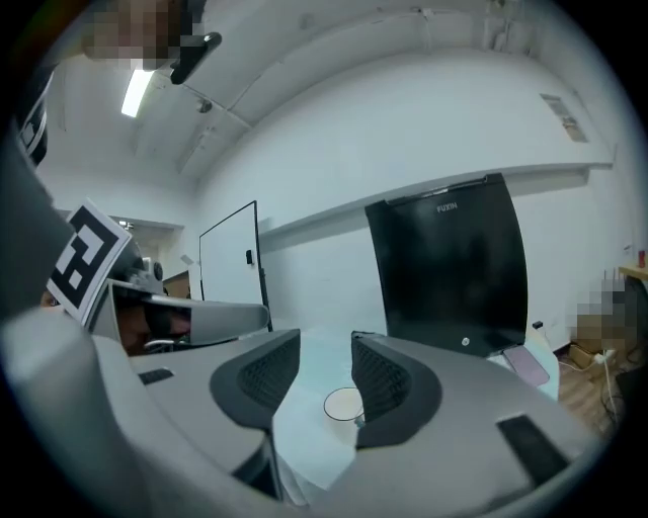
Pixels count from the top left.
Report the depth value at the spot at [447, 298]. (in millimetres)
The z-distance from the camera to the spot at [447, 298] is 307 millimetres.
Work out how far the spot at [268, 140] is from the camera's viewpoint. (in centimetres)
The z-distance from the camera to the spot at [268, 140] is 135.5 centimetres.
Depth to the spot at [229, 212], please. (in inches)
The distance between the lens and the spot at [229, 212] is 63.1 inches.
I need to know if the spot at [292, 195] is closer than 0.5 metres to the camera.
no
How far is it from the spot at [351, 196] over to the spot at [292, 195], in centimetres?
The spot at [351, 196] and the spot at [292, 195] sit about 50.1 centimetres from each other.
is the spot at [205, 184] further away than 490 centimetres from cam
no
